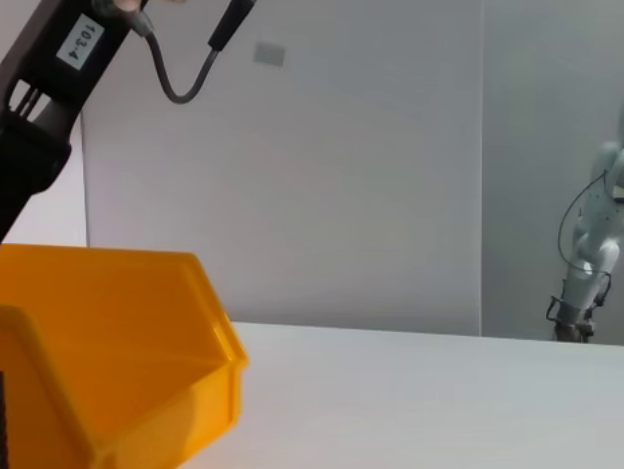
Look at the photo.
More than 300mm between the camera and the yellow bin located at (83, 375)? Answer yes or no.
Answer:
yes
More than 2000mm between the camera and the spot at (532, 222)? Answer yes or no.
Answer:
yes
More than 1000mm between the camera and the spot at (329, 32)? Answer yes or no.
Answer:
no
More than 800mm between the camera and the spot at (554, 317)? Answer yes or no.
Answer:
yes
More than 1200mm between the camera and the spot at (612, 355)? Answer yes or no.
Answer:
no
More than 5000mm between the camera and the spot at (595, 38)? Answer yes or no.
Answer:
no
